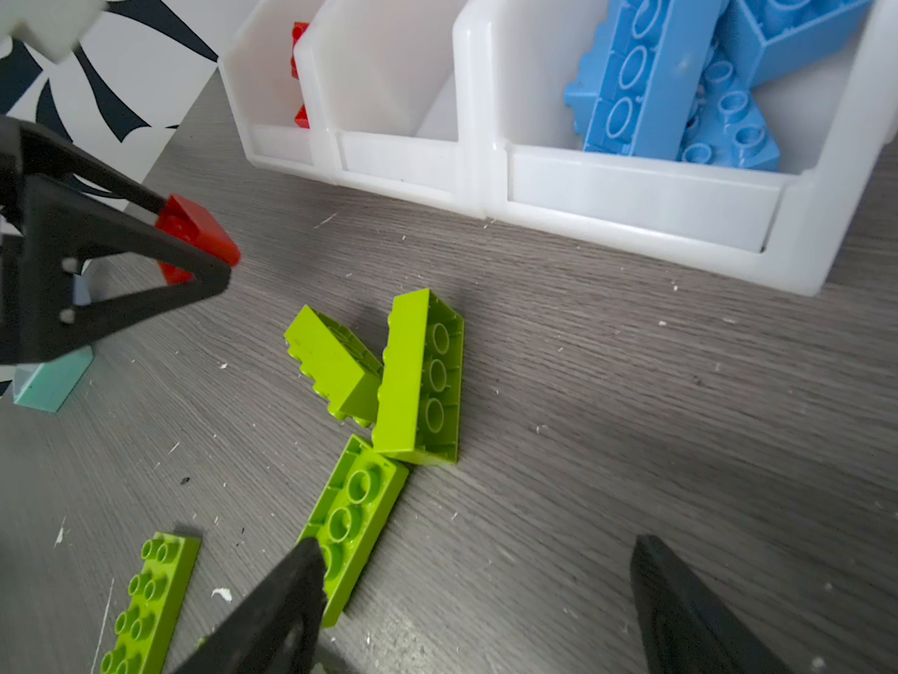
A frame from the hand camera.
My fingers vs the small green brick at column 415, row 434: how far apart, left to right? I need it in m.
Left 0.022 m.
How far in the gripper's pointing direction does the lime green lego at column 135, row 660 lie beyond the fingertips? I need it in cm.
5.1 cm.
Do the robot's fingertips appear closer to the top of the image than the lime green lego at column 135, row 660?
Yes.
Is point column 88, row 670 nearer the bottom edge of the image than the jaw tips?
Yes.
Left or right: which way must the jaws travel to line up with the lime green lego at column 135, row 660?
Left.
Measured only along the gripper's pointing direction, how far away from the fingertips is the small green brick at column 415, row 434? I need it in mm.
55 mm.
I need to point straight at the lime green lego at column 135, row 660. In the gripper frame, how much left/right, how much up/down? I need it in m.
Left 0.170 m, down 0.144 m.
